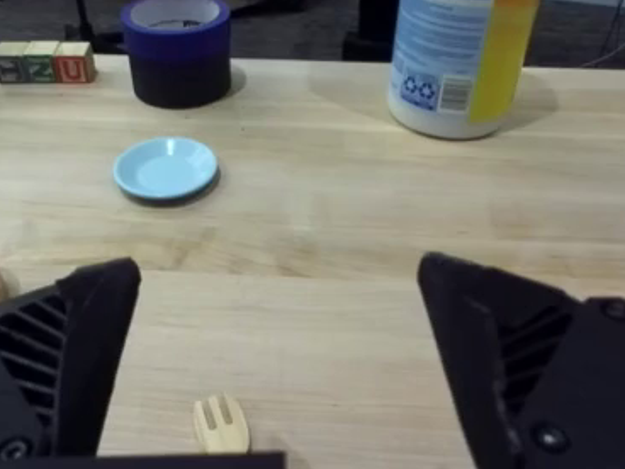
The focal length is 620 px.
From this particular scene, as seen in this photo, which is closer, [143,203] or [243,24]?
[143,203]

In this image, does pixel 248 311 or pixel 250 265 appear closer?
pixel 248 311

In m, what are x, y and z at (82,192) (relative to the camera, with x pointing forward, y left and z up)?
(0.458, 0.173, 0.031)

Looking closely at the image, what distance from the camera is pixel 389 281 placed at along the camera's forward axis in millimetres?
404

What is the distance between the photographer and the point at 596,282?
1.348 feet

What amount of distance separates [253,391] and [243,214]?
15.0cm

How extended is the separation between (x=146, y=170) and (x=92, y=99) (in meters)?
0.14

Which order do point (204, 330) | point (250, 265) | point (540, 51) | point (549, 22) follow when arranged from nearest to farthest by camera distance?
point (204, 330), point (250, 265), point (540, 51), point (549, 22)

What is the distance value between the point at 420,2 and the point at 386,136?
11.4 cm

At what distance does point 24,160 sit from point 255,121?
0.20 meters

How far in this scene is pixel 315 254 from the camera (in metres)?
0.42

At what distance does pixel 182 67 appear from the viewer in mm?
531

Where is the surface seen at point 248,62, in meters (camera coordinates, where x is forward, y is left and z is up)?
(0.634, 0.066, 0.178)

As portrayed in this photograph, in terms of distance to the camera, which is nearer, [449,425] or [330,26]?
[449,425]

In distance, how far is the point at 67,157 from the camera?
19.45 inches

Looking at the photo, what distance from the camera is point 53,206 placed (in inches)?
17.56

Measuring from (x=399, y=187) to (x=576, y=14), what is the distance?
278.7 centimetres

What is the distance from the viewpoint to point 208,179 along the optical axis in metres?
0.46

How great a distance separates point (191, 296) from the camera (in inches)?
15.16

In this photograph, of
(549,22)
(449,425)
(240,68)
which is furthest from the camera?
(549,22)

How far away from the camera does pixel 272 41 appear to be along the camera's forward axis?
8.742ft

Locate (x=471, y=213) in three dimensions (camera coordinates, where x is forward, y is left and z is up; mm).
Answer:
(459, -115, 16)

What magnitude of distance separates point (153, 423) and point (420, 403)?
0.459 ft
